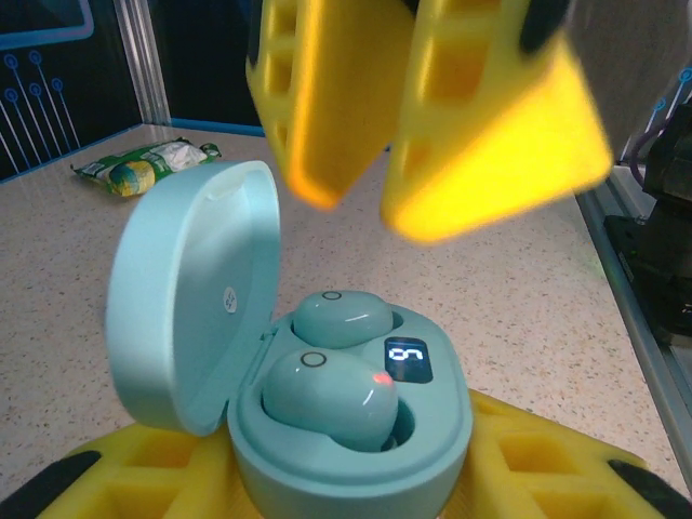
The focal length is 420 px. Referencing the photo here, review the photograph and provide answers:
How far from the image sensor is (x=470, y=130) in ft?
0.204

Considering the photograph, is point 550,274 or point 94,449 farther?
point 550,274

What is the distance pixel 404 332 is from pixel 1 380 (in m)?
0.311

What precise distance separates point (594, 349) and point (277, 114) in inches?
12.09

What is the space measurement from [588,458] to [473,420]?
1.7 centimetres

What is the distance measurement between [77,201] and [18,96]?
21.7 centimetres

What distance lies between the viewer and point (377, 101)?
0.353 feet

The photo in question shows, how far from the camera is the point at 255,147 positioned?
65.5cm

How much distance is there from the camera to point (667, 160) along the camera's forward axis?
0.325 m

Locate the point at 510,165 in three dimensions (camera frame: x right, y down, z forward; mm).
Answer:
(26, -15, 67)

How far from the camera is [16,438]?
0.241m

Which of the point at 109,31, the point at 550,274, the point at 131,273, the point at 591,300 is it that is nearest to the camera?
the point at 131,273

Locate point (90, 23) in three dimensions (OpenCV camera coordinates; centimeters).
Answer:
(-40.1, -37.0, 65.3)

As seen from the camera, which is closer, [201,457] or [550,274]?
[201,457]

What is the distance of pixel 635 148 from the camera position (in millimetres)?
591

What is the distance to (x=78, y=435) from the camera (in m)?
0.244

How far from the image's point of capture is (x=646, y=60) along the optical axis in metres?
0.068

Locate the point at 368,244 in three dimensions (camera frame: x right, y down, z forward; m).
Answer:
(0.022, -0.014, 0.425)

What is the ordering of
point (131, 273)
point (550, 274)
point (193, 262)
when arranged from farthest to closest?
1. point (550, 274)
2. point (193, 262)
3. point (131, 273)

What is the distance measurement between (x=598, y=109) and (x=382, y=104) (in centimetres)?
5.7

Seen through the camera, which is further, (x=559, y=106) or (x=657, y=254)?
(x=657, y=254)

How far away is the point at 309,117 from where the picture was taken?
9.4 centimetres
